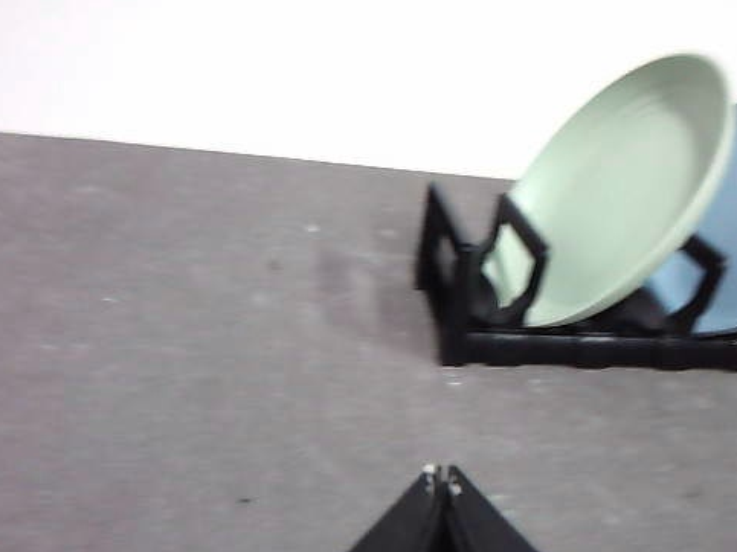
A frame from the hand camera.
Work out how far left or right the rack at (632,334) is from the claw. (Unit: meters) 0.124 to the right
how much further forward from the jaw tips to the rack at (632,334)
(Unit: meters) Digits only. 0.311
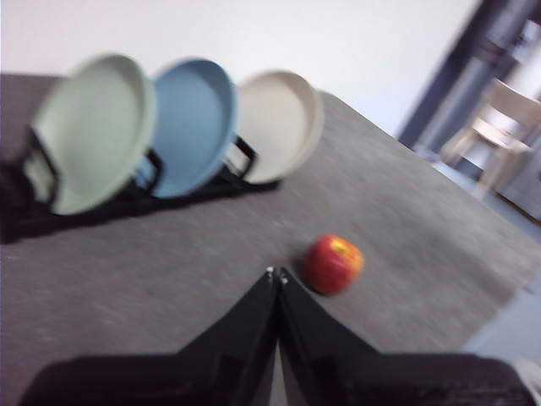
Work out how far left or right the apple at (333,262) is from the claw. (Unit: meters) 0.071 to the right
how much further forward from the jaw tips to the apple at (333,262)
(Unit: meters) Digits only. 0.305
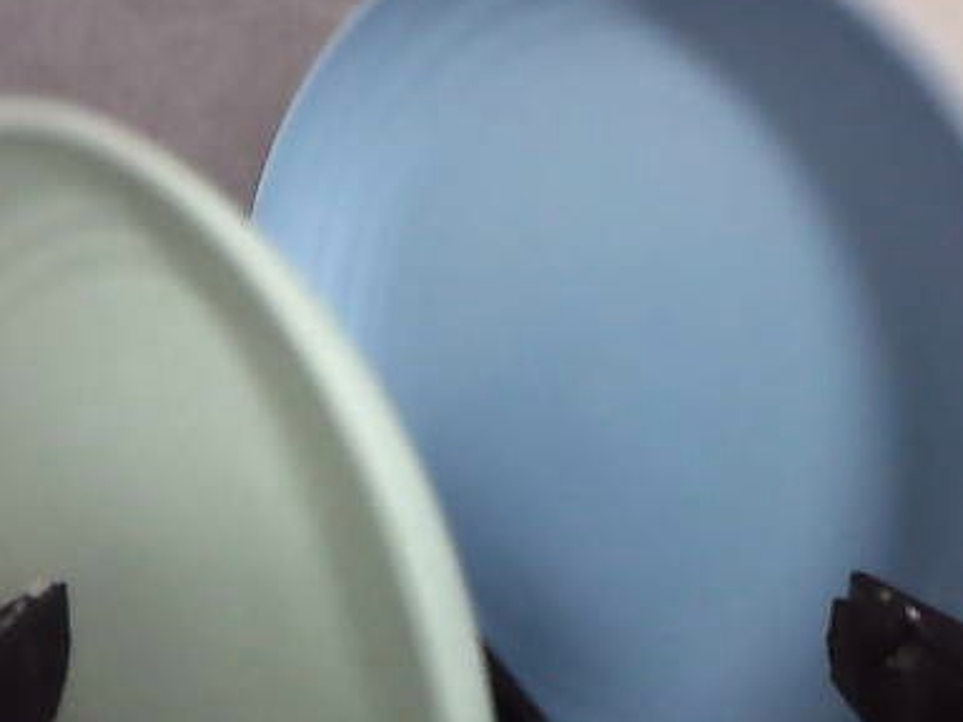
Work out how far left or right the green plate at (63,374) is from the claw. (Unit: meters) 0.076 to the left
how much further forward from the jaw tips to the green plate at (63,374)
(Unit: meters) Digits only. 0.093
